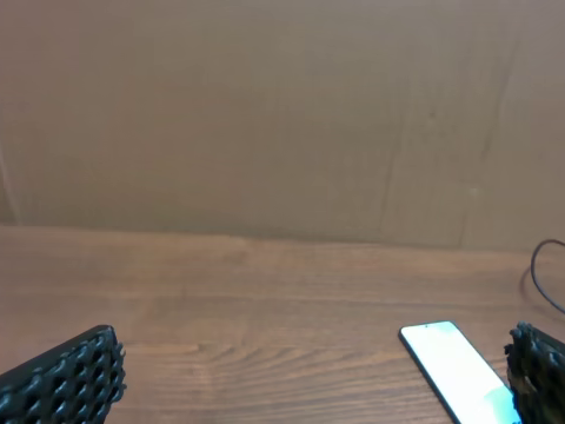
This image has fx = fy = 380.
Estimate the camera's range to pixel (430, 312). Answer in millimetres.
496 mm
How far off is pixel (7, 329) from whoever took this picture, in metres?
0.446 m
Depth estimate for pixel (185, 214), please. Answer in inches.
26.2 in
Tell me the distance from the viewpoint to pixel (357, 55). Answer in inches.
21.2 in
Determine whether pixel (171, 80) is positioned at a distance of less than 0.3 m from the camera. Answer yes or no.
no
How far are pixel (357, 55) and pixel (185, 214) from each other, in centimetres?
37.7 cm
